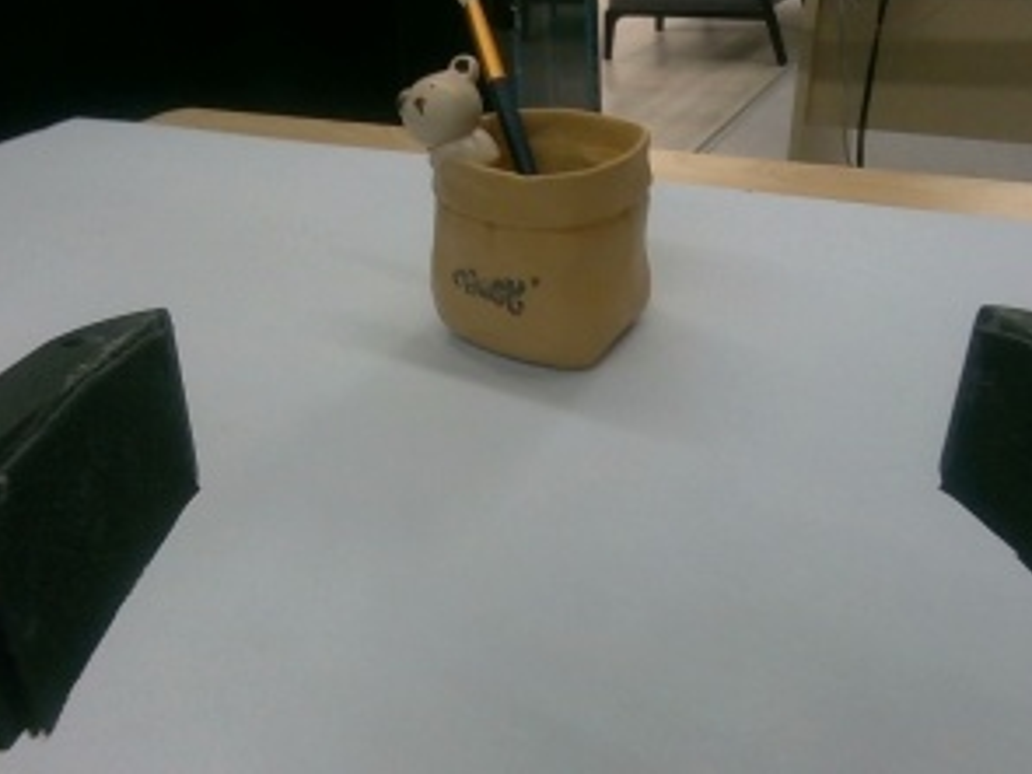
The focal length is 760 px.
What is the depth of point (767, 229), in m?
0.364
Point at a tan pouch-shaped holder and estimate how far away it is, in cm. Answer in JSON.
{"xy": [540, 236], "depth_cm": 25.5}
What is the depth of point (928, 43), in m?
1.302
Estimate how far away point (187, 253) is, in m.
0.410
